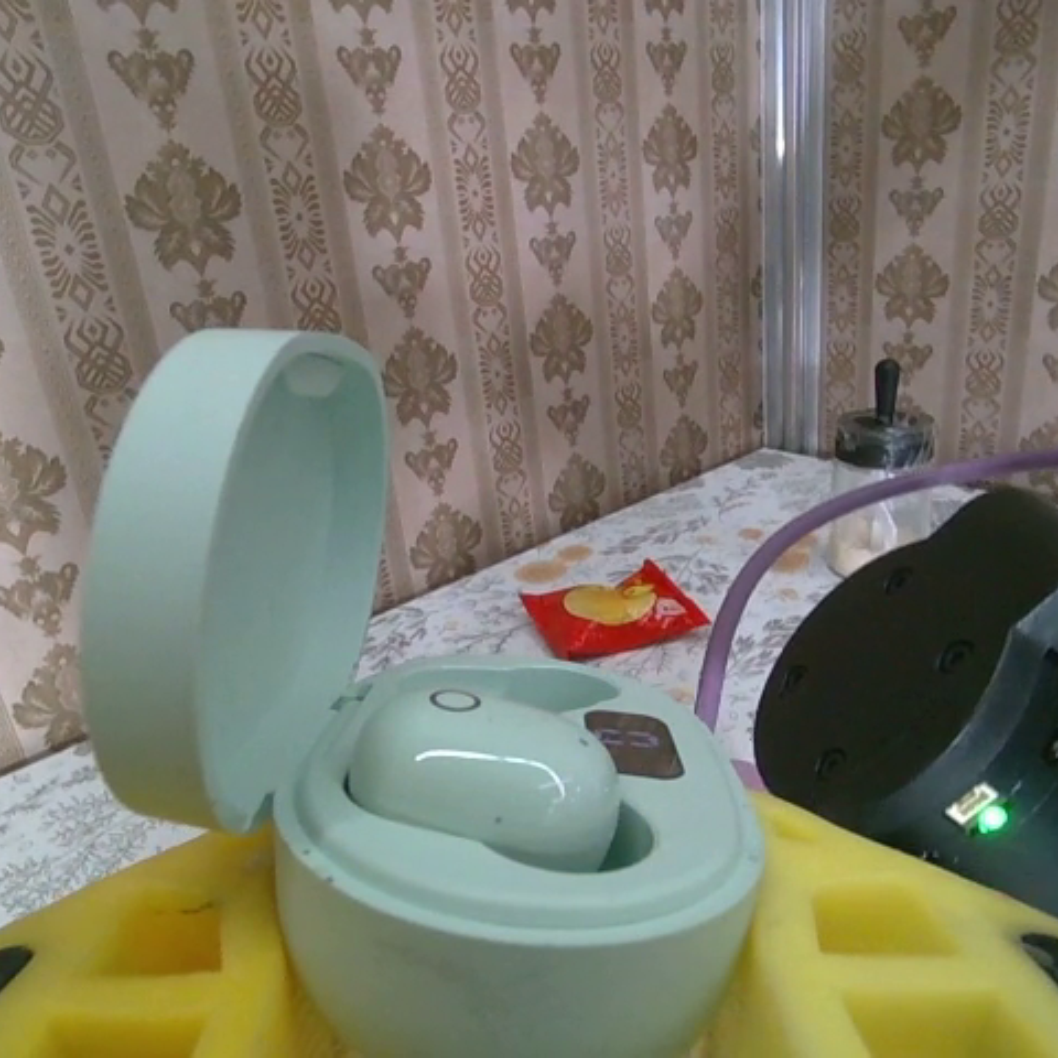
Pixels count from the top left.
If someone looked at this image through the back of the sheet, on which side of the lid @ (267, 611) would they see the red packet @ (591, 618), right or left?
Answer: left
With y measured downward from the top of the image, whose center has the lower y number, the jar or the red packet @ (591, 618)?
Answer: the jar
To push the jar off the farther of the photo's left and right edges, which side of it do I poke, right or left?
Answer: right
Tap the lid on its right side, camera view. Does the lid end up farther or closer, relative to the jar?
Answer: farther
